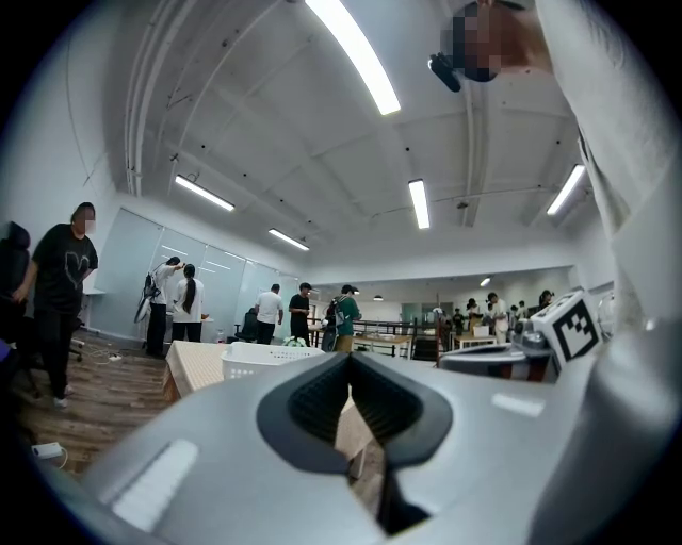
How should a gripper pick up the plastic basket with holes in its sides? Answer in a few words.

Grip its rim gently

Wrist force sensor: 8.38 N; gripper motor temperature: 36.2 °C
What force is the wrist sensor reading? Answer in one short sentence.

The wrist force sensor reads 8.38 N.

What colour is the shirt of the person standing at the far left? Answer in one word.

Black

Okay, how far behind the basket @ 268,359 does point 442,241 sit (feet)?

approx. 10.2 feet

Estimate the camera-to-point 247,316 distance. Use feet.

approx. 11.7 feet

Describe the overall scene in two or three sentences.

A wide-angle view shows a large indoor workspace with a white ceiling, long strip lights and a wood-look floor. Several people are standing around the room, some near a glass-panelled wall on the left and others near tables further back. Dark gripper jaws are in the foreground, and a person wearing something strapped to their head is close by at the upper right.

